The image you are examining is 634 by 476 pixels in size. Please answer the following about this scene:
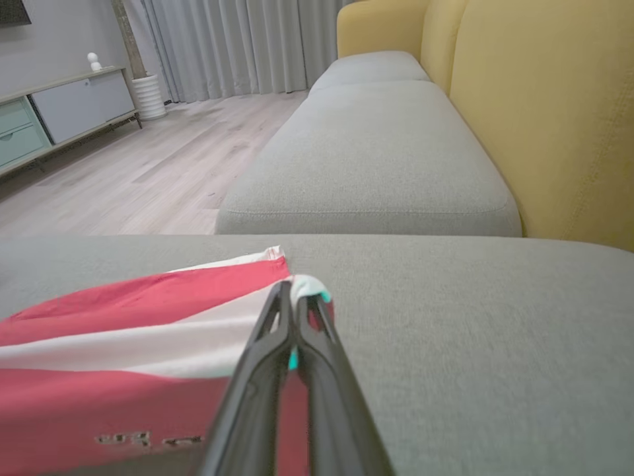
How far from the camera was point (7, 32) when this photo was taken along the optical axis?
6.638ft

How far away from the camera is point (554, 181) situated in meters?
0.515

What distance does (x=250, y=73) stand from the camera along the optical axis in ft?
11.498

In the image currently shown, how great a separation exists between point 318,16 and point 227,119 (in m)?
1.375

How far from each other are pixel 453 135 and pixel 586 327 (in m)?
0.601

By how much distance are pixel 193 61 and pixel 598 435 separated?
162.83 inches

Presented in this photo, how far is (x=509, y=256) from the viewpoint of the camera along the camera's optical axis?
38.1cm

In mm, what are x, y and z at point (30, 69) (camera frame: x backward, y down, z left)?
(-2183, -1209, 2036)

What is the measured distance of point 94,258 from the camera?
43.4 cm

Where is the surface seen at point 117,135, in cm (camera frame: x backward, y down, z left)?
(-277.4, -90.4, 174.9)

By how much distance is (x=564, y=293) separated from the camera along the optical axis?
323 millimetres

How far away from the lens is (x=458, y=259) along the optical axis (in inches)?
14.90

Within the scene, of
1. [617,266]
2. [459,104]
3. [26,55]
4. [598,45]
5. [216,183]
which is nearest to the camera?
[617,266]

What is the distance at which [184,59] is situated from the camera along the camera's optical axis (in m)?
3.498

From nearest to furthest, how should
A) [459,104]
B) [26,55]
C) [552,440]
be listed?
[552,440] → [459,104] → [26,55]

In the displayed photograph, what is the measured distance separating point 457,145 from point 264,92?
3267 mm

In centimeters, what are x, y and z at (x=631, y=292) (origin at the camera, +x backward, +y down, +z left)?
(-32.6, 5.3, -30.6)

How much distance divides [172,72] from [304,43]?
1.491 m

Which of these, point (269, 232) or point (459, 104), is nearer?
point (269, 232)

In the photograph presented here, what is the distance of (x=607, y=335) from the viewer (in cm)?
27.8

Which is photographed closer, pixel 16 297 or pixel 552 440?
pixel 552 440

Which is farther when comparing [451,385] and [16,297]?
[16,297]

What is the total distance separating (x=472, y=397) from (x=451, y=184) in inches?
17.02
